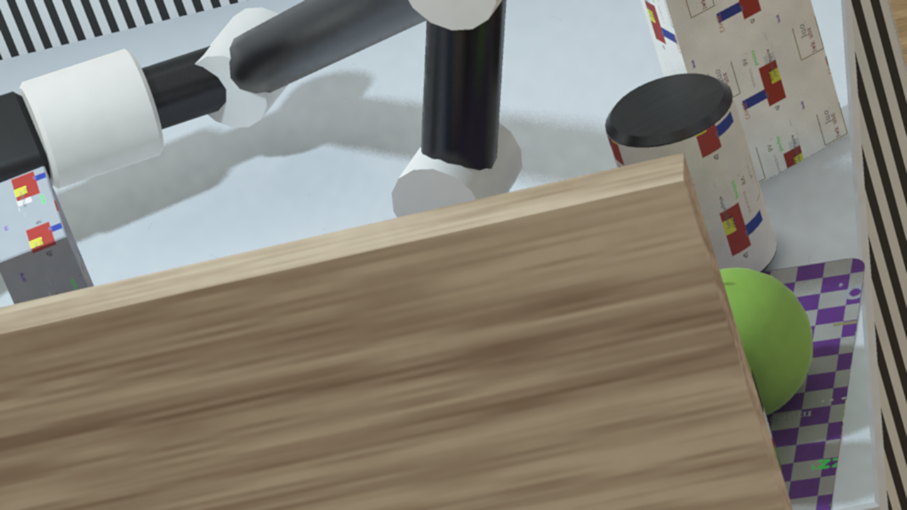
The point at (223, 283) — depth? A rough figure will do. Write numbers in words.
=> One hundred twenty-seven centimetres
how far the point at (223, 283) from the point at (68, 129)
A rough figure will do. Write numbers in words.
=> Ninety-two centimetres
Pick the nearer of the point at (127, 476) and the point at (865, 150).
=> The point at (127, 476)
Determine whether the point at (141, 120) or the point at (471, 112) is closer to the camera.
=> The point at (471, 112)
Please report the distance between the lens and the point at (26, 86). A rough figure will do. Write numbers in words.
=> Two hundred nineteen centimetres
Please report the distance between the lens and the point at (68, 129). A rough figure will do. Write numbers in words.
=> Two hundred eighteen centimetres
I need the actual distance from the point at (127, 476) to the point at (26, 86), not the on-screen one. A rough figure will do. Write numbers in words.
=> Ninety centimetres
